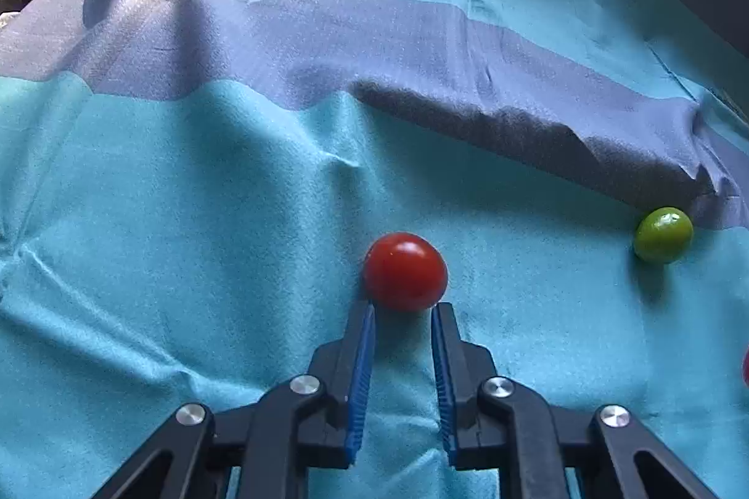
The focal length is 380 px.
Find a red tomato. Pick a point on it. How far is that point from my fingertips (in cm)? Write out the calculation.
Where the fingertips would meet: at (408, 318), depth ≈ 13.1 cm
Red tomato: at (405, 276), depth ≈ 13.2 cm
Ahead = object depth − fingertip depth = 13.2 − 13.1 = 0.1 cm
Right of the fingertips ≈ -0.1 cm
Down from the fingertips ≈ -1.5 cm
Straight-line distance = √(ahead² + right² + down²) = √(0.1² + (-0.1)² + (-1.5)²) = 1.5 cm
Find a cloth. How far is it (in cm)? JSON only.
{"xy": [354, 29], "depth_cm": 22.8}
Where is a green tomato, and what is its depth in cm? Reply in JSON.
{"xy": [662, 237], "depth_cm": 17.8}
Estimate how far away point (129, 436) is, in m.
0.09
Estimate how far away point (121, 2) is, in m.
0.17
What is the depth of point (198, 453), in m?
0.06
